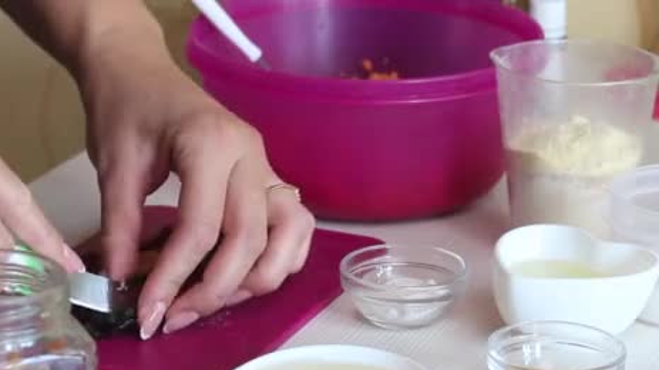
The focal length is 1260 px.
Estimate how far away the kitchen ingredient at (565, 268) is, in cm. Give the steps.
Edges: (513, 272), (606, 272)
Physical span ≈ 5.7 cm
Apparent span = 606 − 513 = 93 px
Depth = focal length × physical span ÷ apparent span = 1260 × 5.7 ÷ 93 = 77.2 cm
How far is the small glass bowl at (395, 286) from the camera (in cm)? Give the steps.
Edges: (340, 278), (466, 278)
Physical span ≈ 7.8 cm
Apparent span = 466 − 340 = 126 px
Depth = focal length × physical span ÷ apparent span = 1260 × 7.8 ÷ 126 = 78.0 cm
